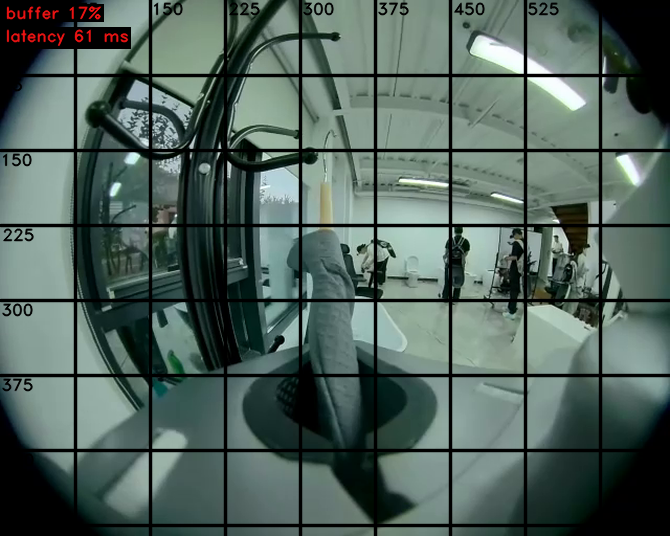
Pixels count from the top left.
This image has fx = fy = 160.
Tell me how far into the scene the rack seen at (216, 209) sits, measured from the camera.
0.16 metres.
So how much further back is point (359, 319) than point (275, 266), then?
0.35 metres.
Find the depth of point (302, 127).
1.12 metres.
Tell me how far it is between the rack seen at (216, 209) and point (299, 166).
1.33 metres.
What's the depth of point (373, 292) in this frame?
2.33 metres.
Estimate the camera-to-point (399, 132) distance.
1.82 metres.
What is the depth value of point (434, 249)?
3.95 metres.
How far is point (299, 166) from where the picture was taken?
1.21 metres.
